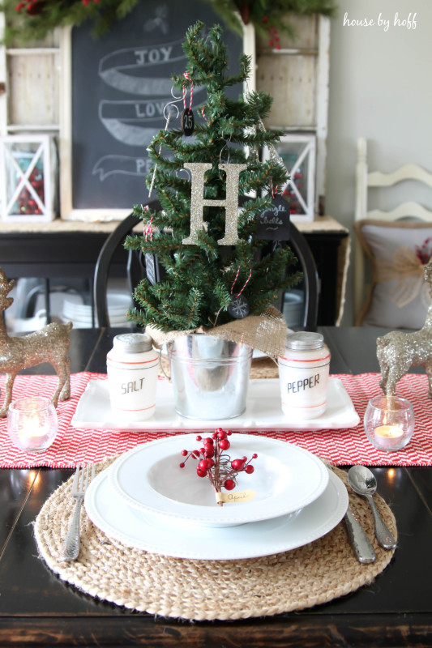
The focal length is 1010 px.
Operator: Please report the distance between the lens and the point at (153, 532).
Robot: 41.5 in
Operator: What's the distance to the white mason jar salt shaker near (132, 377) from the camera position?
Robot: 53.2 in
Operator: Which has more distance from the camera: the silver fork or the galvanized metal bucket?
Robot: the galvanized metal bucket
